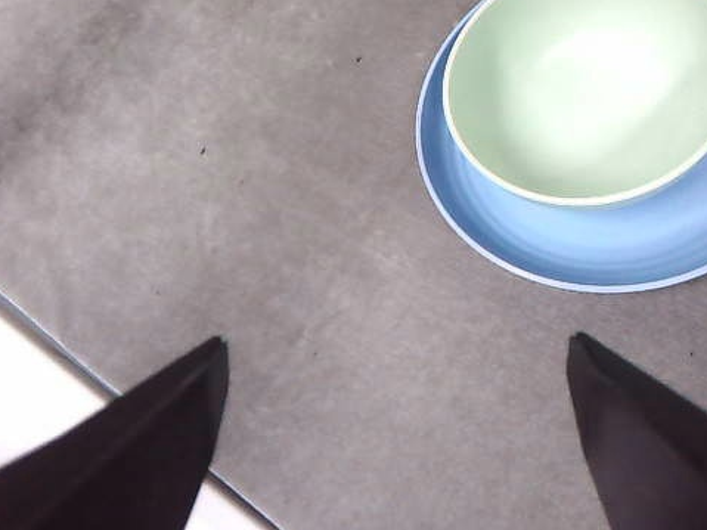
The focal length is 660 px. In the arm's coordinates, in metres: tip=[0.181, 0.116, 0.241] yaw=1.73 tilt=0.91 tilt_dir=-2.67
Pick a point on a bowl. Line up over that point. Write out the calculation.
Bowl: at (591, 76)
Where the gripper would land: (567, 470)
Error right in the picture ≈ 0.038 m
Error up in the picture ≈ 0.209 m
Picture right, in the arm's axes = (cos(yaw), sin(yaw)) = (cos(1.73), sin(1.73)) = (-0.159, 0.987)
Picture up, in the arm's axes = (-sin(yaw), cos(yaw)) = (-0.987, -0.159)
Move = error right × picture right + error up × picture up = 0.038 × (-0.159, 0.987) + 0.209 × (-0.987, -0.159) = (-0.212, 0.004) m
Goal = tip + move = (0.181, 0.116) + (-0.212, 0.004) = (-0.031, 0.120) m
Distance to move = √((-0.212)² + 0.004²) = 0.212 m
Already lined up (within 0.02 m)? 0.212 ≥ 0.02, so no
